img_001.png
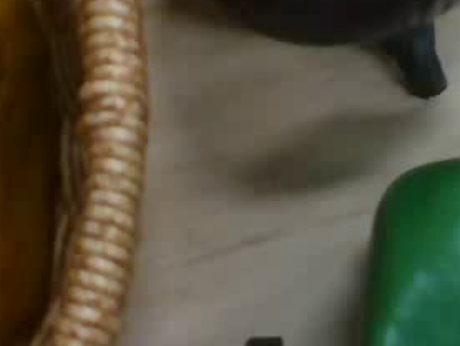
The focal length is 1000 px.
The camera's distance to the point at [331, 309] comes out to 230 millimetres.
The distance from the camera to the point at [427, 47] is 221 millimetres.
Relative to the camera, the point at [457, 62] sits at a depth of 237 millimetres.
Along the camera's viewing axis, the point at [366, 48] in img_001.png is 241 millimetres out.
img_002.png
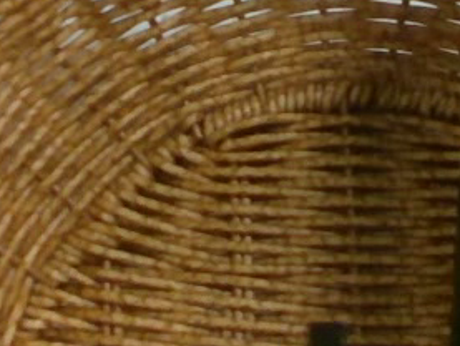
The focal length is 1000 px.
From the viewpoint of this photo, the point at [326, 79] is 264 millimetres away.
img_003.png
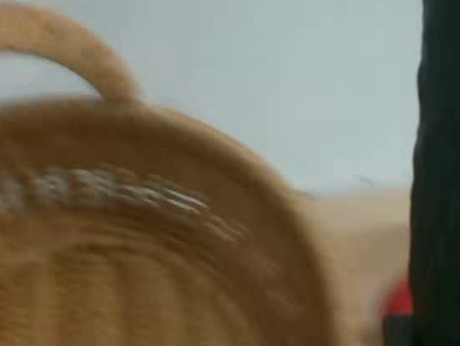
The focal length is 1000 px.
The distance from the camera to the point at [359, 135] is 509 millimetres.
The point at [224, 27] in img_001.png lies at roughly 247 millimetres from the camera.
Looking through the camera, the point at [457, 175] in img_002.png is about 257 millimetres away.
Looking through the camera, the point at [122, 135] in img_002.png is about 263 millimetres away.
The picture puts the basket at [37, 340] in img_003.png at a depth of 482 millimetres.
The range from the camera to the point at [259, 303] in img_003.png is 458 millimetres.
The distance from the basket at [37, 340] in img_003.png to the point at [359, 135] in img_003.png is 185 millimetres.
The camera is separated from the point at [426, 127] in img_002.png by 261 millimetres.
